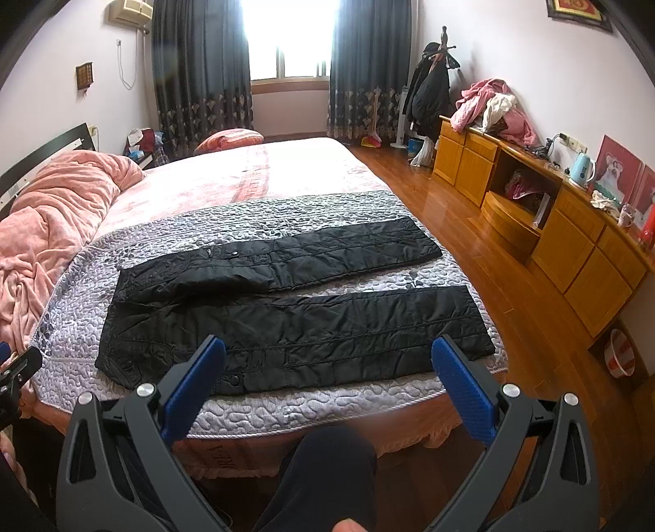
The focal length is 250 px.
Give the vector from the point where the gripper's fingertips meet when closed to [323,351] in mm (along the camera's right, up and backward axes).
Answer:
(-12, -127, -347)

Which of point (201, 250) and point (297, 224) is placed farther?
point (297, 224)

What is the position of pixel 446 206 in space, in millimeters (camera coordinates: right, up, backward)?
(995, 528, -1940)

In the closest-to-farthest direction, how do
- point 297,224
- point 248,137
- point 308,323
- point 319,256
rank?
point 308,323
point 319,256
point 297,224
point 248,137

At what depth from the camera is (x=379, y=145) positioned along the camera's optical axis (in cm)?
311.5

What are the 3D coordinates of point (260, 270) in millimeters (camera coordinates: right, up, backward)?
(-169, -5, -605)

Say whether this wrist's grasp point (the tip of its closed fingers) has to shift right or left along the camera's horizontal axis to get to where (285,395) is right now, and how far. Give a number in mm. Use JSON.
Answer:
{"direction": "left", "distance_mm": 82}

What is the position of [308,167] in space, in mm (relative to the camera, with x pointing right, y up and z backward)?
(-101, 497, -1175)

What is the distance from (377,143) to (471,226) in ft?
6.55

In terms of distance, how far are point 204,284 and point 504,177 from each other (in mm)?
2110

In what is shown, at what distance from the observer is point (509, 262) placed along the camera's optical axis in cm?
142.4

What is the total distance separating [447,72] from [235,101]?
247.4cm

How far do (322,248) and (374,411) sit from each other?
1.423 feet

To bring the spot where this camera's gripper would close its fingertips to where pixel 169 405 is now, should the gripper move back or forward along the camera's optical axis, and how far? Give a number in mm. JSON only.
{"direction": "back", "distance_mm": 64}

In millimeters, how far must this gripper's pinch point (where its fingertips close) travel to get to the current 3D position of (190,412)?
80

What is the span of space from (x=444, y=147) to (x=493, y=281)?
141.9 cm

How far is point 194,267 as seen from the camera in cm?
58.0

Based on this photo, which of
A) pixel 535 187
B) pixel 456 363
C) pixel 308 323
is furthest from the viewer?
pixel 535 187

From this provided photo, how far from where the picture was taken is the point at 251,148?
149.2 cm

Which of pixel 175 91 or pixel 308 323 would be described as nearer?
pixel 308 323

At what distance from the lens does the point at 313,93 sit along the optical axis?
2.72 meters

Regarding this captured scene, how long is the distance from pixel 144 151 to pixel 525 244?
337.4 centimetres

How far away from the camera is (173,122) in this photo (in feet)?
7.81

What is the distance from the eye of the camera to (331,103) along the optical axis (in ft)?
9.16

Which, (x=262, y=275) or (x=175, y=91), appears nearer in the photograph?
(x=262, y=275)

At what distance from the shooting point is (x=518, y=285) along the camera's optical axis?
4.146ft

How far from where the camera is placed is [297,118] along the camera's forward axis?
2911 mm
